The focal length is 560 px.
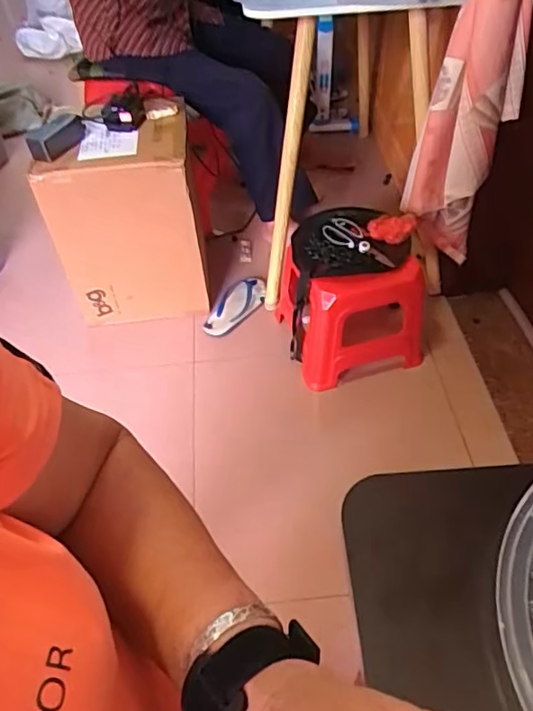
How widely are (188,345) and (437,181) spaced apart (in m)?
0.74

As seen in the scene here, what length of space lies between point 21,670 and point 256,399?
123.0 cm

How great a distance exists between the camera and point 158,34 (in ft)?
4.71

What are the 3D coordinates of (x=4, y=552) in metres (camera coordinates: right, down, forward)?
(-0.104, 0.078, 0.221)

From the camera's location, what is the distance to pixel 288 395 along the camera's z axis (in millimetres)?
1411

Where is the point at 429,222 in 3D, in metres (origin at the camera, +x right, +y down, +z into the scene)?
(0.409, -0.332, 1.394)

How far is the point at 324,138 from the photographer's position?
230.6 cm

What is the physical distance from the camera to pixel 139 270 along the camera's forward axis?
147.9 cm

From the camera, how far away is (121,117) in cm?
134.3

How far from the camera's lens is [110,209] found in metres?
1.34

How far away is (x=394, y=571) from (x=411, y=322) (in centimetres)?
102.9

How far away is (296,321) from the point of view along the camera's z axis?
1.35 m

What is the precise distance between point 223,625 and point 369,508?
12.7 cm

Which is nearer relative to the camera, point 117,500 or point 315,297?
point 117,500

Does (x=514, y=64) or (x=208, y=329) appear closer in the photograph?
(x=514, y=64)

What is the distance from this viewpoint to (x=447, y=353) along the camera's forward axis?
56.03 inches

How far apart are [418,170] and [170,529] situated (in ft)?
3.90

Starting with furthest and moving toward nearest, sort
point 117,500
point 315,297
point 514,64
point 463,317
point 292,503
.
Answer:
1. point 463,317
2. point 292,503
3. point 315,297
4. point 514,64
5. point 117,500

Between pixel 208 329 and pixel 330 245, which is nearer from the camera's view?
pixel 330 245

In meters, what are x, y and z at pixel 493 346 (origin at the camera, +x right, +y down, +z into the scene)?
(0.592, -0.022, 1.451)

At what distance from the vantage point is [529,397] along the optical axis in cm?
132.8

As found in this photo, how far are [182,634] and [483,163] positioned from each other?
113.0cm

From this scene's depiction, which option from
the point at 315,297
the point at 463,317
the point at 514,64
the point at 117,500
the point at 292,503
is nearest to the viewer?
the point at 117,500
